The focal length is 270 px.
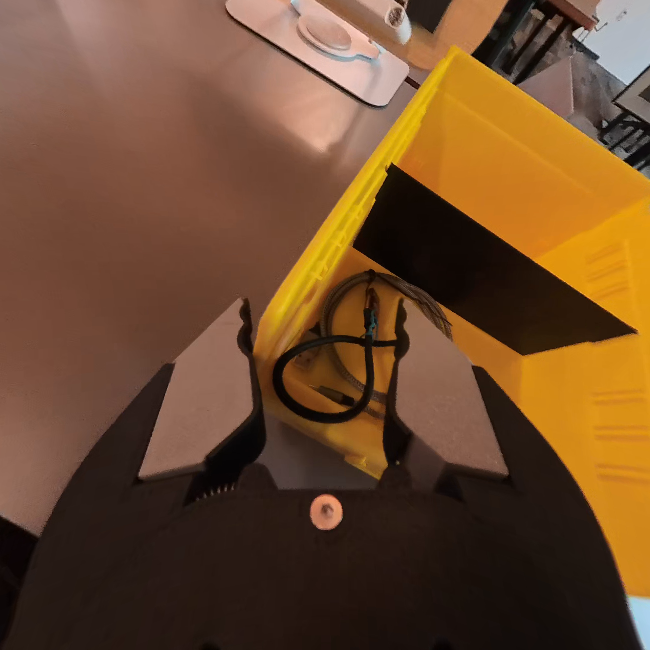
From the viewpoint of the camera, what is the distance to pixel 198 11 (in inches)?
12.22

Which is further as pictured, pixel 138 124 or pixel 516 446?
pixel 138 124

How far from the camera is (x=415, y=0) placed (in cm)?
23.9

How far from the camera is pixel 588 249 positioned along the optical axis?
240mm

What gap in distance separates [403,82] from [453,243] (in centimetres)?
36.0

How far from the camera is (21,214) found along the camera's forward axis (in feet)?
0.552

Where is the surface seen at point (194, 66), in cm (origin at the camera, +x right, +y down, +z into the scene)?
(-12.9, -25.7, 27.1)

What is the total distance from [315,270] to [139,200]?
0.172 metres

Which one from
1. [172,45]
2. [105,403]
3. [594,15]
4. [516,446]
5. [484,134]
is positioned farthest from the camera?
[594,15]

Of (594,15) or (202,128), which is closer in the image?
(202,128)

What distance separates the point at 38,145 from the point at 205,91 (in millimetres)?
148

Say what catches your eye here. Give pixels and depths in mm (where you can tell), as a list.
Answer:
- grey braided cable (334,299)
- black divider (492,260): 182 mm
- black cable (292,397)

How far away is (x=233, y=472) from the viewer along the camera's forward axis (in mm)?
68

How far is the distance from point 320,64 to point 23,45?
0.282 metres

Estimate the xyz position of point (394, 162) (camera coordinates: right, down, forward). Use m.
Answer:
(0.042, -0.099, 0.167)

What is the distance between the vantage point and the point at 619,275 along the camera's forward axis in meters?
0.205

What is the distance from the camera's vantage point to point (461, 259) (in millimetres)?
193

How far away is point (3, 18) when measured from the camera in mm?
223
